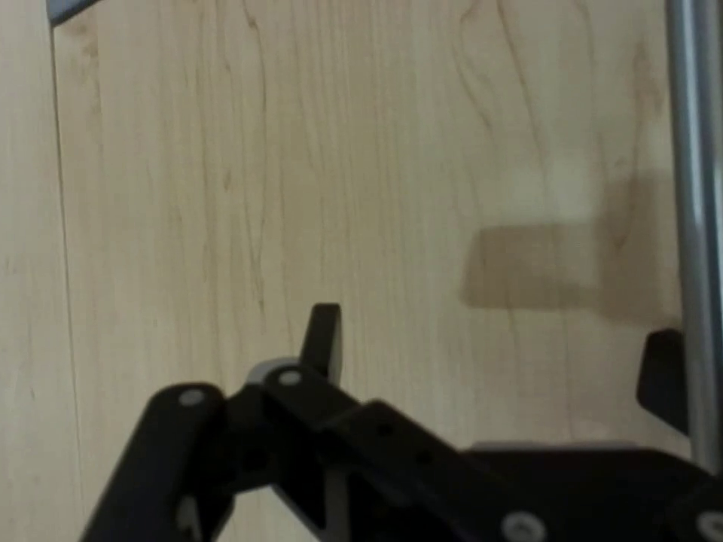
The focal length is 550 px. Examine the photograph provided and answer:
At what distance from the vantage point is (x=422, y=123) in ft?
0.598

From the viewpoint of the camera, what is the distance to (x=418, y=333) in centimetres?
18.6

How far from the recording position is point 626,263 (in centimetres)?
14.5

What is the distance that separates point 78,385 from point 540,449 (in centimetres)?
31.5

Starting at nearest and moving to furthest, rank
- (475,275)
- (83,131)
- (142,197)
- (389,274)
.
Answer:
(475,275), (389,274), (142,197), (83,131)

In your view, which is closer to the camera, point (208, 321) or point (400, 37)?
point (400, 37)

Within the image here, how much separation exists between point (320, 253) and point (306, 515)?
0.384ft

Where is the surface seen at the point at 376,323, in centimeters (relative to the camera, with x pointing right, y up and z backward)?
(0.5, -1.9, -19.7)

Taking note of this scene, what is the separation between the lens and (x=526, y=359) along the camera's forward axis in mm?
163

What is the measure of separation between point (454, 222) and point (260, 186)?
0.304ft

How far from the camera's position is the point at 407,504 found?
78 mm

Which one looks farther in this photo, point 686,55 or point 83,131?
point 83,131

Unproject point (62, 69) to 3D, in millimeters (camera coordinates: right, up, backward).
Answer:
(-172, 116, -330)

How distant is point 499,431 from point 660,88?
107 millimetres

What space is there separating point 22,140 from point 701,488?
0.393 meters

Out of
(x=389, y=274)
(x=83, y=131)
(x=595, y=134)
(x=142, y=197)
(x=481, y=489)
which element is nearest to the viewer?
(x=481, y=489)

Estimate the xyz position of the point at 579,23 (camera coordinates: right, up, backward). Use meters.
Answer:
(0.060, 0.069, -0.150)

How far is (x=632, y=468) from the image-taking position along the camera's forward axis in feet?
0.294

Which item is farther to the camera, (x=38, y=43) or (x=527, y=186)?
(x=38, y=43)

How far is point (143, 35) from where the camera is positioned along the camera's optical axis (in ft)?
0.920

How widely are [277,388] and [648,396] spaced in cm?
10.0

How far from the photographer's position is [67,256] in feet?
1.102

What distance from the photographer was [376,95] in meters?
0.193
